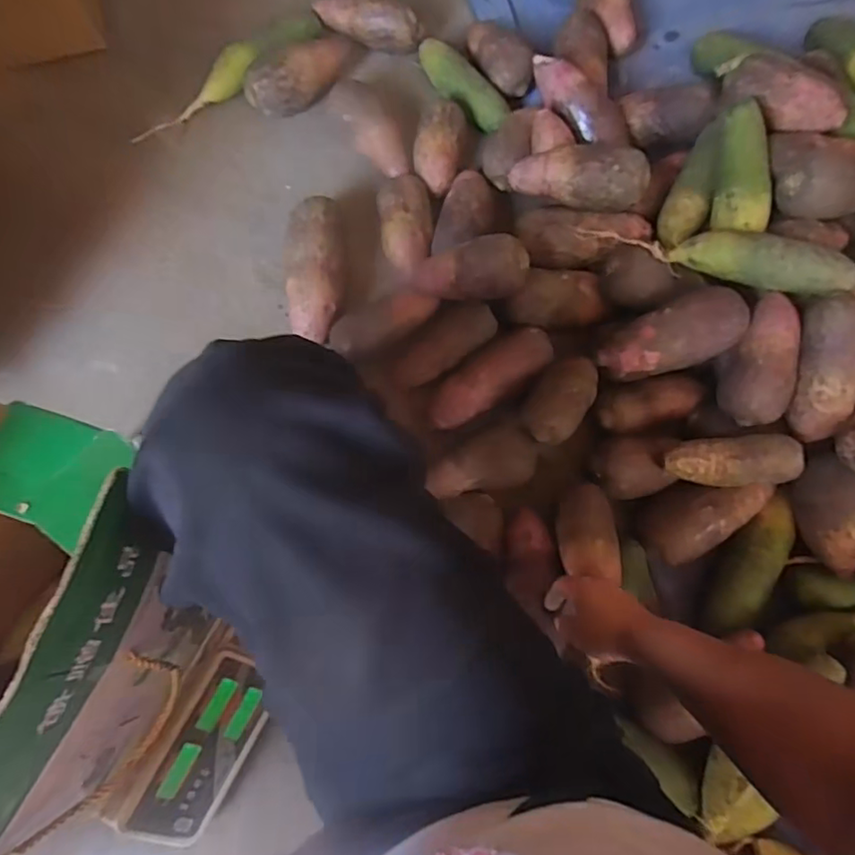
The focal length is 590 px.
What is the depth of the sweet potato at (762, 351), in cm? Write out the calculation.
Edge pixels: (763, 292), (750, 427)
Real size ≈ 15.6 cm
Size in pixels = √((763 - 750)² + (427 - 292)²) = 136 px
Depth = focal length × real size / size in pixels = 590 × 15.6 / 136 = 67.7 cm
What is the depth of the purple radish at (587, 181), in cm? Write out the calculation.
Edge pixels: (508, 172), (649, 180)
Real size ≈ 17.4 cm
Size in pixels = √((649 - 508)² + (180 - 172)²) = 141 px
Depth = focal length × real size / size in pixels = 590 × 17.4 / 141 = 72.8 cm
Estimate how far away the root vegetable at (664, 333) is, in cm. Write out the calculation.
Edge pixels: (604, 372), (745, 302)
Real size ≈ 18.0 cm
Size in pixels = √((745 - 604)² + (372 - 302)²) = 157 px
Depth = focal length × real size / size in pixels = 590 × 18.0 / 157 = 67.6 cm
